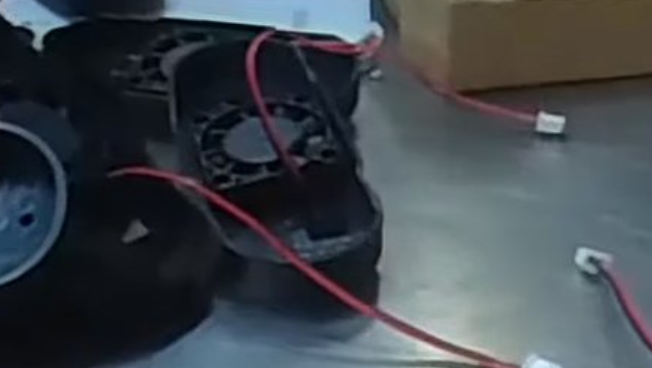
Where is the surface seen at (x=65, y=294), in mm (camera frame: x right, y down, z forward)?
(-69, 29, 305)

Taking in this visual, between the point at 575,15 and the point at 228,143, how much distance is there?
0.141 metres

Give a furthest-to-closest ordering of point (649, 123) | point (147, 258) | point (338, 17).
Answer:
point (338, 17) > point (649, 123) > point (147, 258)

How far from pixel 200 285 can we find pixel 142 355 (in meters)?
0.030

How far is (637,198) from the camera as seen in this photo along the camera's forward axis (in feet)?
1.178

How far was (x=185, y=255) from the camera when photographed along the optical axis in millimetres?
324

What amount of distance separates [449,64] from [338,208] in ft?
0.356

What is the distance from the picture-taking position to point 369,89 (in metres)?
0.430

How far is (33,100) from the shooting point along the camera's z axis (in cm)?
32.5

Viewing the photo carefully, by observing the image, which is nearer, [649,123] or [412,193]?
[412,193]

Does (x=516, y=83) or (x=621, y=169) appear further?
(x=516, y=83)

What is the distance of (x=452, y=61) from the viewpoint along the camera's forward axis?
1.373 feet

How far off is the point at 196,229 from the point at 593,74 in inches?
7.05

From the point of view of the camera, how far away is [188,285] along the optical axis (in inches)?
12.51

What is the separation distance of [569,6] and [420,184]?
95 mm

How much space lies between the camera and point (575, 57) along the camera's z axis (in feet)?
1.405

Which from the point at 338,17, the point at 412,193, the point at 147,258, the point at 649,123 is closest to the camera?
the point at 147,258

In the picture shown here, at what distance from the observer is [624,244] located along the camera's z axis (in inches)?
13.17

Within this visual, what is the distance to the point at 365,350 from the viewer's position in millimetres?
292

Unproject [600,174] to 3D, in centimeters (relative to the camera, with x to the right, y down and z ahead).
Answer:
(8.5, -0.3, 37.3)

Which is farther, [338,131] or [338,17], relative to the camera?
[338,17]

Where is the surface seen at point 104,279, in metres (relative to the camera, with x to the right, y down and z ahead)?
(-0.060, 0.026, 0.313)
